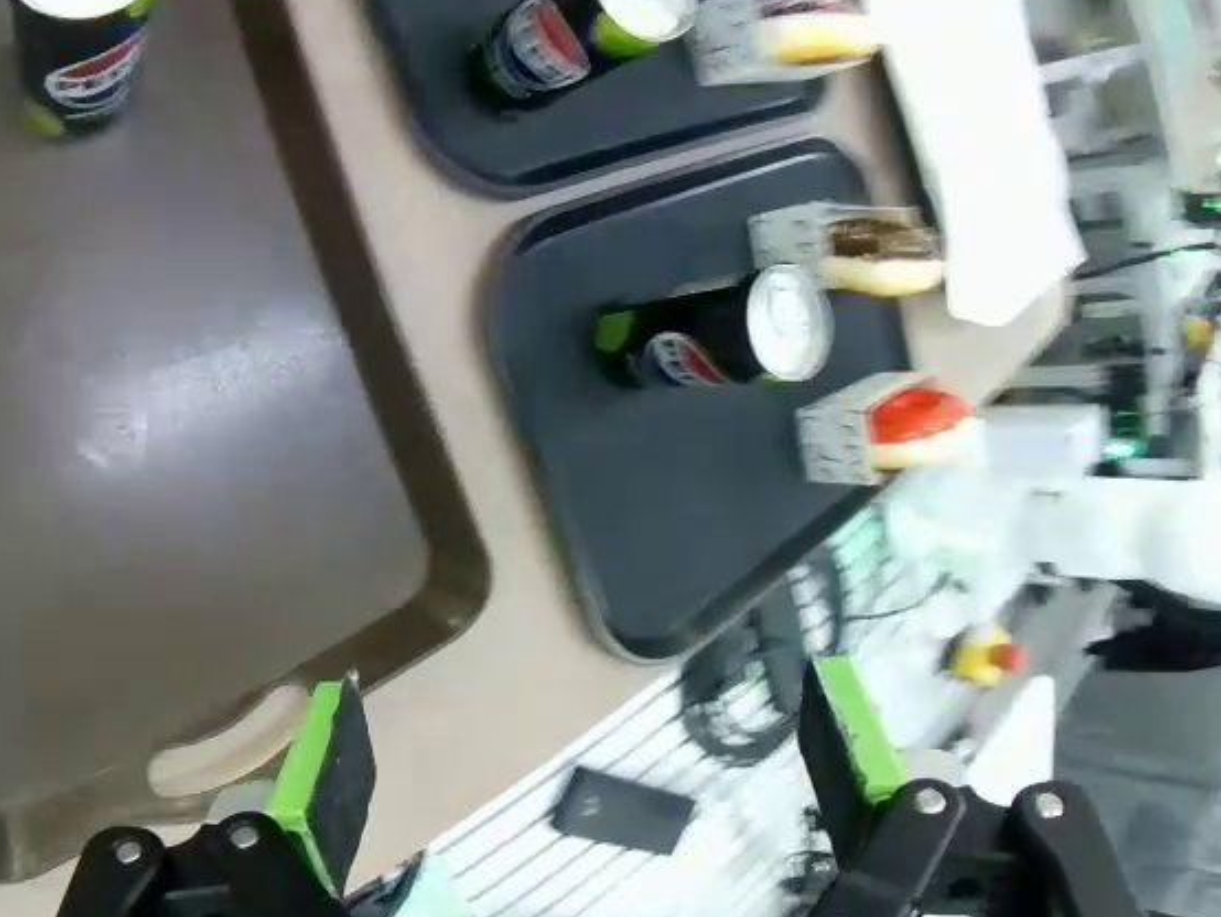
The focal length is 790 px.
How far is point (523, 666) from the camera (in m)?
0.416
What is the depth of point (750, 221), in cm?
49.2
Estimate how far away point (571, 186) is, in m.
0.411
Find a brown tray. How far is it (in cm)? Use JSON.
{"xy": [153, 492], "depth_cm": 29.9}
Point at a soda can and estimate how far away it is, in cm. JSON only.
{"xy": [761, 327], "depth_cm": 33.4}
